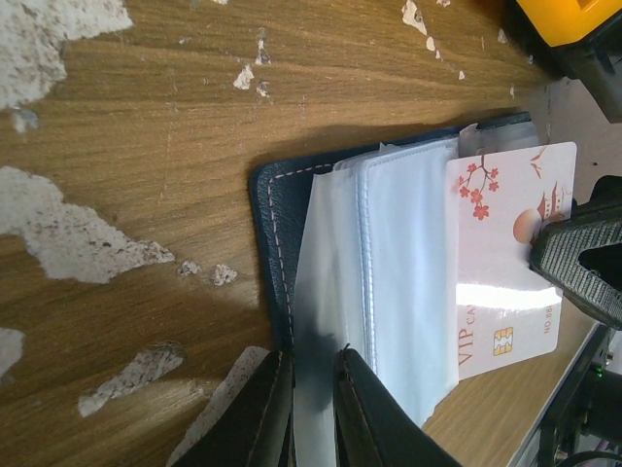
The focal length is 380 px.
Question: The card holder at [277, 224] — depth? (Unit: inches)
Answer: 3.4 in.

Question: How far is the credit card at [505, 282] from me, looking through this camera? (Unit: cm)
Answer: 14.0 cm.

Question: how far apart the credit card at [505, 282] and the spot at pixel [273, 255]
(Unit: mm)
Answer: 97 mm.

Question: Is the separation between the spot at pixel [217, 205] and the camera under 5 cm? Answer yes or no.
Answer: No.

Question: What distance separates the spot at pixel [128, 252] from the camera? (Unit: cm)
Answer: 6.8 cm.

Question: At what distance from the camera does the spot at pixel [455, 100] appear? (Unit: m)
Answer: 0.139 m.

